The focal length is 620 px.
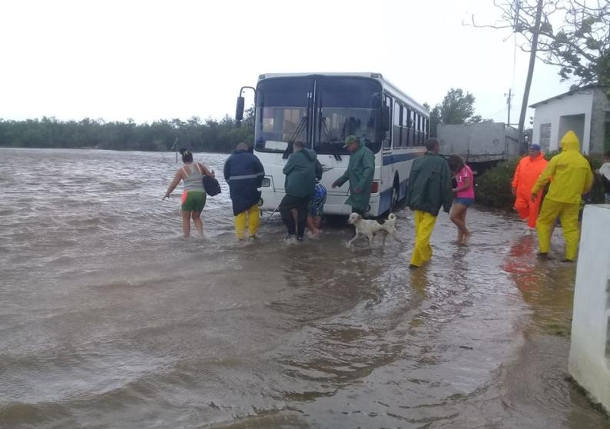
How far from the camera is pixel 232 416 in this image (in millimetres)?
3945

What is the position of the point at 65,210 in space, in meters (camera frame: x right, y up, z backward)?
(-5.90, 0.10, -15.23)

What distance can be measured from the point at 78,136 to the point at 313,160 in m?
74.2

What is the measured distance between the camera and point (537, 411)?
399 cm

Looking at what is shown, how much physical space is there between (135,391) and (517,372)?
280 centimetres

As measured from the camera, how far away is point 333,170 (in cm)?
1127

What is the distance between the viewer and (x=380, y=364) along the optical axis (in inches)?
190

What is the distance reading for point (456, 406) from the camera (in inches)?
161

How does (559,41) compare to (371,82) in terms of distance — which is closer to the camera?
(371,82)

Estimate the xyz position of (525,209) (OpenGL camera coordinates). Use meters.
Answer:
(4.04, 0.09, -11.34)

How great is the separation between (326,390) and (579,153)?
6.10 metres

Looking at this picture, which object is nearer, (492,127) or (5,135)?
(492,127)

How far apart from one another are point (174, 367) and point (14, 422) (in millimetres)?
1221

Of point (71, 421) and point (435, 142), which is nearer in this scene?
point (71, 421)

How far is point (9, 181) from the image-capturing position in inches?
917

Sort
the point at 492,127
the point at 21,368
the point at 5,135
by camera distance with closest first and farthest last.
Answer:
the point at 21,368 → the point at 492,127 → the point at 5,135

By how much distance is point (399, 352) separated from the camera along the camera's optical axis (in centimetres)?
511

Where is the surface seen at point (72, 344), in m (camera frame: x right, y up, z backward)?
(-1.99, -1.11, -5.29)

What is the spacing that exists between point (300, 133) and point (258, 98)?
1036mm

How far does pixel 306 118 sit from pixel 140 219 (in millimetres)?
4947

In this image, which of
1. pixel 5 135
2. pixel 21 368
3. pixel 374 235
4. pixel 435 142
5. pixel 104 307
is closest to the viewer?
pixel 21 368

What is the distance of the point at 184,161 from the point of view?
10.4 m

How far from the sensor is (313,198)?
1098cm
